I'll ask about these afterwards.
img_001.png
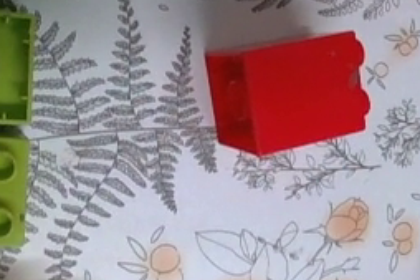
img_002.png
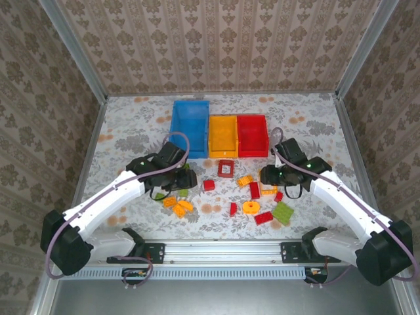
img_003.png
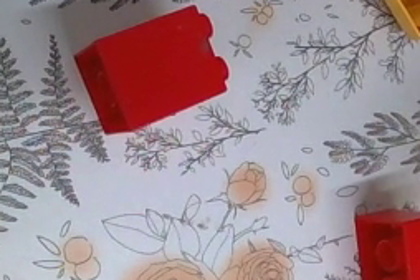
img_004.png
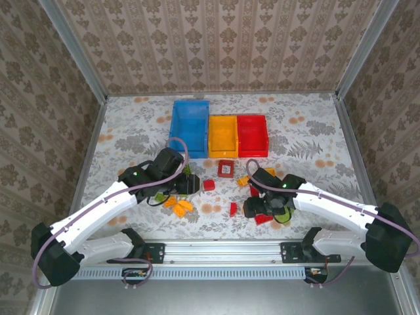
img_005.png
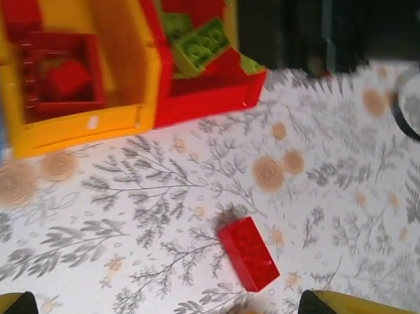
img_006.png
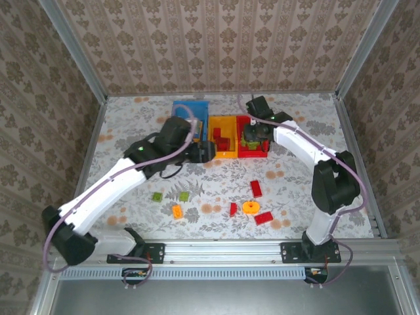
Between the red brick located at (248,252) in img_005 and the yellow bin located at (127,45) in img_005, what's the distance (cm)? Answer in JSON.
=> {"value_cm": 21.6}
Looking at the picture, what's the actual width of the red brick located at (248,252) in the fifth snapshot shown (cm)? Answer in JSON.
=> {"value_cm": 3.7}
